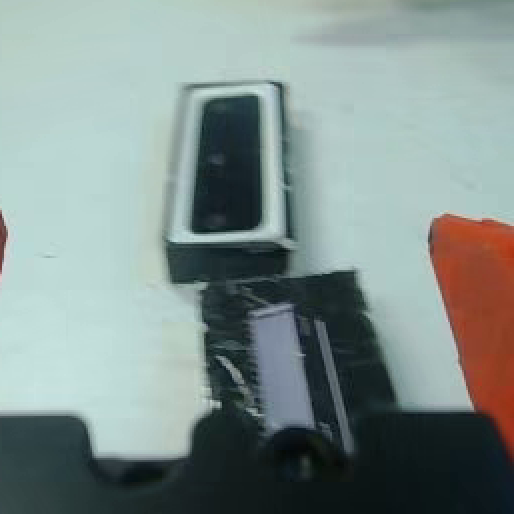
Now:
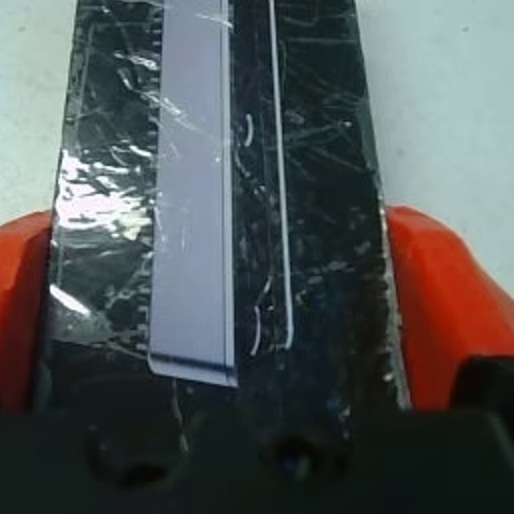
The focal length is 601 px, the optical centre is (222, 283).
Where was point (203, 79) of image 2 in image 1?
[272, 392]
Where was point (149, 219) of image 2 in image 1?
hidden
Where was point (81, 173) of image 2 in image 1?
hidden
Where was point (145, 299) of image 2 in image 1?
out of view
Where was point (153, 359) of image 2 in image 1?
out of view
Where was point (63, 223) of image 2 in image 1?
out of view
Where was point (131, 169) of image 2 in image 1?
hidden
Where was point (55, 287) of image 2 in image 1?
out of view
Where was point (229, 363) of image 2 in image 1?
out of view
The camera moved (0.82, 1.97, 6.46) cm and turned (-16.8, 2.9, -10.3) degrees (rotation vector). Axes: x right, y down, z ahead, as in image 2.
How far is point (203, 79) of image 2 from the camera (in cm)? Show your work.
Same point in image 1: (272, 392)
Lens distortion: small
With the camera's turn undone = (272, 392) rotated by (16.8, -2.9, 10.3) degrees = (237, 220)
Disparity in y = 220 − 79 = 141 px
Pixels from centre = 220 − 283 = -63 px
Depth = (focal length × move down − pixels from centre × move ahead) ÷ disparity = (601 × 1.97 − (-63) × 6.46) ÷ 141 = (1183.97 − (-406.98)) ÷ 141 = 1590.95 ÷ 141 = 11.3 cm
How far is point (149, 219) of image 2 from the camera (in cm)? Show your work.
Same point in image 1: hidden, so can't triangulate
Estimated depth ≈ 10.1 cm
